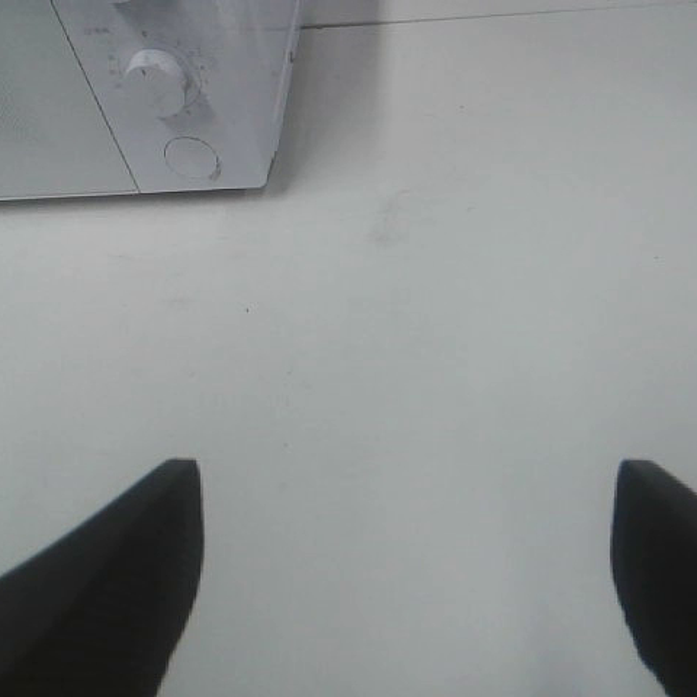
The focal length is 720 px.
With respect to the microwave at <79, 98>, is the round button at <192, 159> on the right or the left as seen in the photo?
right
do the fingertips undershoot the round button when the gripper goes 9 in forward? (Y/N)
Y
